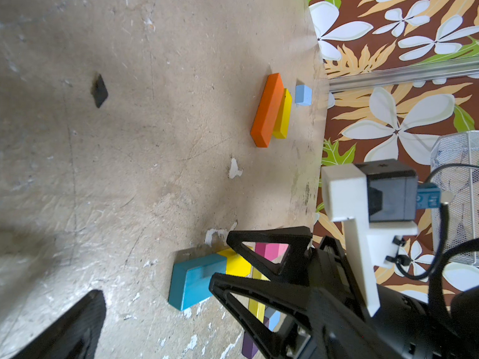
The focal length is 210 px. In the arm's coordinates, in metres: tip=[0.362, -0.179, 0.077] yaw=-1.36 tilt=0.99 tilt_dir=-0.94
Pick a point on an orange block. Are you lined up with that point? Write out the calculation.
Orange block: pixel (261, 130)
Spot straight below the gripper: (127, 261)
Offset right in the picture ≈ 0.168 m
Offset up in the picture ≈ 0.088 m
Picture right, in the arm's axes = (cos(yaw), sin(yaw)) = (cos(-1.36), sin(-1.36)) = (0.209, -0.978)
Picture up, in the arm's axes = (-sin(yaw), cos(yaw)) = (0.978, 0.209)
Move = offset right · picture right + offset up · picture up = 0.168 · (0.209, -0.978) + 0.088 · (0.978, 0.209) = (0.121, -0.146) m
Goal = tip + move = (0.362, -0.179) + (0.121, -0.146) = (0.483, -0.325) m
Distance to move = √(0.121² + (-0.146)²) = 0.190 m
Lined up (within 0.02 m)? 0.190 ≥ 0.02, so no
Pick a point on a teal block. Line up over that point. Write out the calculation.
Teal block: pixel (192, 272)
Spot straight below the gripper: (127, 261)
Offset right in the picture ≈ 0.046 m
Offset up in the picture ≈ -0.023 m
Picture right, in the arm's axes = (cos(yaw), sin(yaw)) = (cos(-1.36), sin(-1.36)) = (0.209, -0.978)
Picture up, in the arm's axes = (-sin(yaw), cos(yaw)) = (0.978, 0.209)
Move = offset right · picture right + offset up · picture up = 0.046 · (0.209, -0.978) + (-0.023) · (0.978, 0.209) = (-0.013, -0.050) m
Goal = tip + move = (0.362, -0.179) + (-0.013, -0.050) = (0.349, -0.229) m
Distance to move = √((-0.013)² + (-0.050)²) = 0.052 m
Already lined up (within 0.02 m)? 0.052 ≥ 0.02, so no
